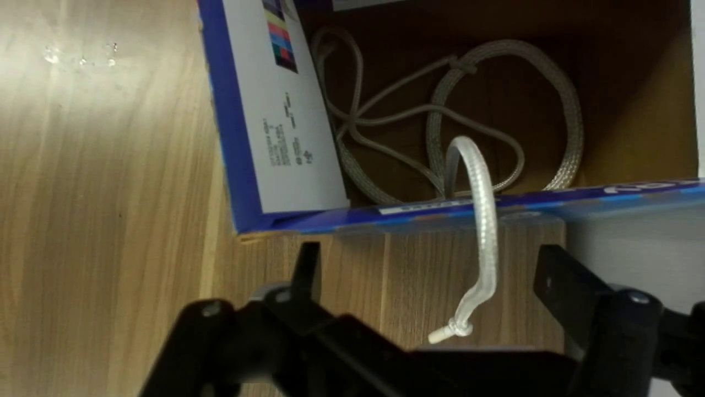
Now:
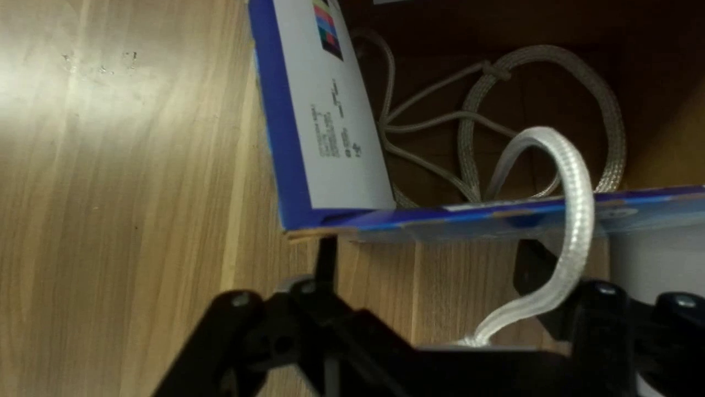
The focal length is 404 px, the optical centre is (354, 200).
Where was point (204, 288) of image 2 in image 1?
[186, 272]
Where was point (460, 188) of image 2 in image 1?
[428, 177]
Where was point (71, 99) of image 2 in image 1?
[53, 90]
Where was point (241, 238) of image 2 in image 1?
[221, 225]
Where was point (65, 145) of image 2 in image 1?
[49, 136]
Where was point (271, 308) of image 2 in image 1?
on the gripper
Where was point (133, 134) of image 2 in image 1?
[114, 125]
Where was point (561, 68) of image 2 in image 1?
[526, 62]
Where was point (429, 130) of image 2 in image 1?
[399, 122]
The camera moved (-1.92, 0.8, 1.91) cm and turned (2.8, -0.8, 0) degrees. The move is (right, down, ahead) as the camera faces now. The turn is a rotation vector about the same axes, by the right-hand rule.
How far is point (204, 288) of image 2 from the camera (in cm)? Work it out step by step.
Same point in image 1: (186, 272)
Lens distortion: small
Corrected for the turn = (186, 272) rotated by (-2.8, 0.8, 0) degrees = (191, 292)
Disparity in x = 191 − 204 = -13 px
Pixels from centre = 191 − 354 = -163 px
Depth = (focal length × move right − pixels from centre × move ahead) ÷ disparity = (404 × (-1.92) − (-163) × 1.91) ÷ (-13) = (-775.68 − (-311.33)) ÷ (-13) = -464.35 ÷ (-13) = 35.7 cm
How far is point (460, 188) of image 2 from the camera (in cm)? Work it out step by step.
Same point in image 1: (428, 177)
Lens distortion: small
Corrected for the turn = (428, 177) rotated by (-2.8, 0.8, 0) degrees = (434, 197)
Disparity in x = 434 − 460 = -26 px
Pixels from centre = 434 − 354 = 80 px
Depth = (focal length × move right − pixels from centre × move ahead) ÷ disparity = (404 × (-1.92) − 80 × 1.91) ÷ (-26) = (-775.68 − 152.8) ÷ (-26) = -928.48 ÷ (-26) = 35.7 cm
